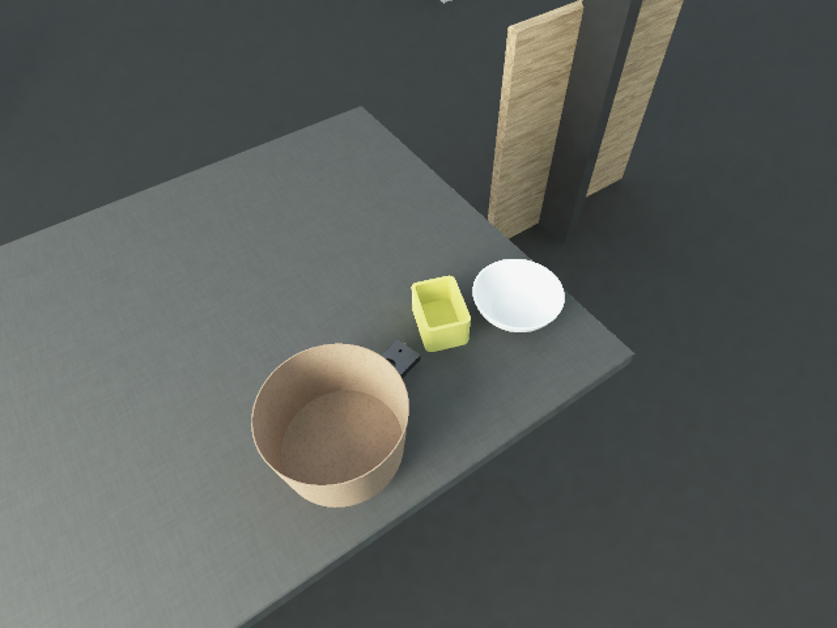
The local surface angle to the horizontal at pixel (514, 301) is 0°.
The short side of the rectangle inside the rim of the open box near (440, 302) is 54 millimetres.
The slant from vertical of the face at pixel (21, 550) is 90°.
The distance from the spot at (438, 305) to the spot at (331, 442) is 255 millimetres.
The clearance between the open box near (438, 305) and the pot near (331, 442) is 93 millimetres.
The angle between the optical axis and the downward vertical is 37°.
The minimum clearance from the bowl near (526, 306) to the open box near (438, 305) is 17 millimetres.
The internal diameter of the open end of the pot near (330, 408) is 172 millimetres.
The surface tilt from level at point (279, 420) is 84°.
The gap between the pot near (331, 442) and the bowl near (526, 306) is 170 millimetres.
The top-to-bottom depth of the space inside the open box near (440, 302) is 46 millimetres.
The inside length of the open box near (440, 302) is 77 millimetres.
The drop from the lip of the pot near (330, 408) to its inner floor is 96 millimetres.
